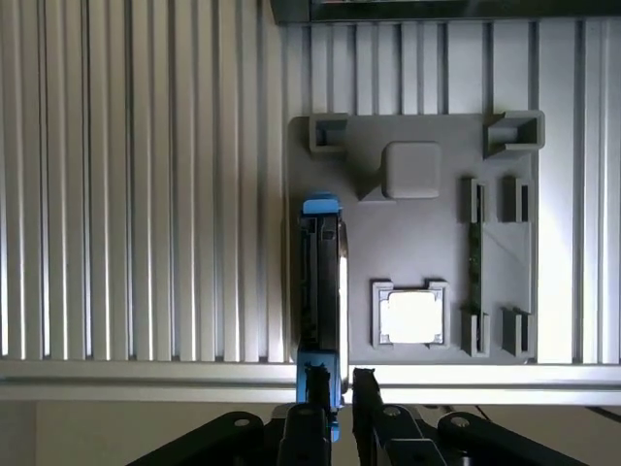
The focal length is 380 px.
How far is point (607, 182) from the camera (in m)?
0.33
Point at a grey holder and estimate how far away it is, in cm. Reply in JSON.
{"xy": [514, 133], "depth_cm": 31.1}
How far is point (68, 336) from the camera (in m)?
0.35
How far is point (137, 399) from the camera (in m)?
0.34
